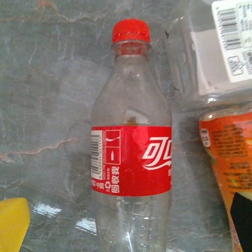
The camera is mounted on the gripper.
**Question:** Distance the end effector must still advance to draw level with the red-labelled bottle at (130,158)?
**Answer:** About 41 mm, forward only.

